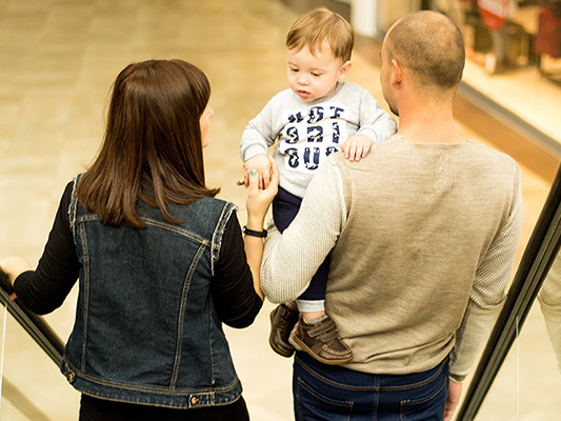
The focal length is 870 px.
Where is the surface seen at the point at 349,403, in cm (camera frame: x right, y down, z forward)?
(16, 45, 202)

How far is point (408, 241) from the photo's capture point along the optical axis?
1.79 meters

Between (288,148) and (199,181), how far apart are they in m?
0.47

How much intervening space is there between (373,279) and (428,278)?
0.12 meters

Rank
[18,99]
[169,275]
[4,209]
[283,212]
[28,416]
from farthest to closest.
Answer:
[18,99] → [4,209] → [28,416] → [283,212] → [169,275]

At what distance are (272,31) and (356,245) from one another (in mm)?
7294

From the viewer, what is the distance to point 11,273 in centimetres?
231

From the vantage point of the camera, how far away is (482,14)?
698 centimetres

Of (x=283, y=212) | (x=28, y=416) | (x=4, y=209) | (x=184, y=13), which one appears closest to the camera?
(x=283, y=212)

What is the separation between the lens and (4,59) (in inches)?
328

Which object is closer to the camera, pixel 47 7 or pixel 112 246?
pixel 112 246

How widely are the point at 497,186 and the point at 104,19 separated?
27.0ft

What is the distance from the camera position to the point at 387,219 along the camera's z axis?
175 cm

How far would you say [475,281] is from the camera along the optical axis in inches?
78.9

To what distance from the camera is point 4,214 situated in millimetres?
5845

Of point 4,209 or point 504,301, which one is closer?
point 504,301

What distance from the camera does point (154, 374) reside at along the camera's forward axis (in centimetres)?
185

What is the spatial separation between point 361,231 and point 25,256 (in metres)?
3.95

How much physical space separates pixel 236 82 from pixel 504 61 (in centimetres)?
231

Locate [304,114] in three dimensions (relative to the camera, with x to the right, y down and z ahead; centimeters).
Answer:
(6, -25, 222)

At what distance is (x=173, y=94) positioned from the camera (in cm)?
167

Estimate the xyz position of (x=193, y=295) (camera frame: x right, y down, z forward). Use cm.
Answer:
(-18, 17, 175)

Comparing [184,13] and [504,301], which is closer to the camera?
[504,301]
